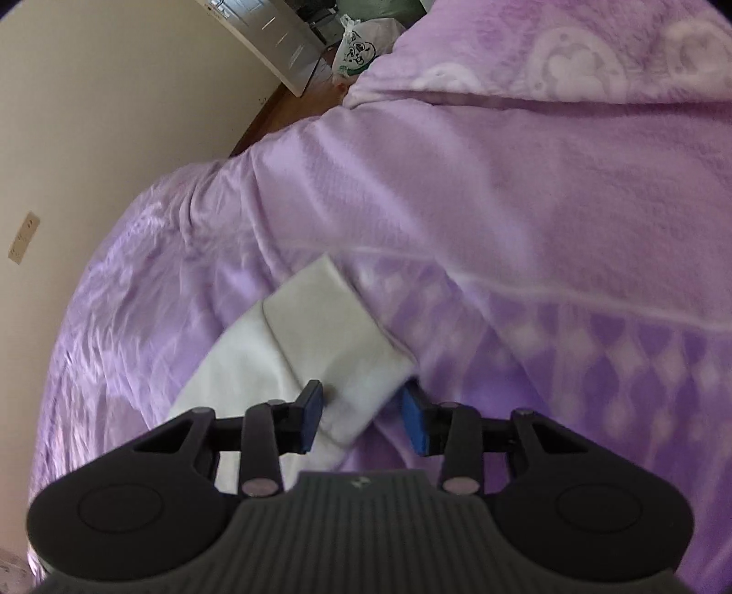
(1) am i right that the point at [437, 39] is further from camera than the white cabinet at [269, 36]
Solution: No.
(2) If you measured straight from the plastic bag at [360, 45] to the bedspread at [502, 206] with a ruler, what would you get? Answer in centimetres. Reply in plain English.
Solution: In the real scene, the plastic bag at [360, 45] and the bedspread at [502, 206] are separated by 121.5 cm, point to point.
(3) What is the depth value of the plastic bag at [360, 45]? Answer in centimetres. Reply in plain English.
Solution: The depth of the plastic bag at [360, 45] is 97.6 cm.
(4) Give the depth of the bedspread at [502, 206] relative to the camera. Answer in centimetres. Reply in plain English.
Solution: The z-distance from the camera to the bedspread at [502, 206] is 15.7 cm.
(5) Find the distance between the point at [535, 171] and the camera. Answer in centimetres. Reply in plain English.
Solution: From the lens, the point at [535, 171] is about 15.6 cm away.
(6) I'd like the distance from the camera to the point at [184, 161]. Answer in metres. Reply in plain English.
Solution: In camera coordinates, the point at [184, 161] has a depth of 1.698 m.
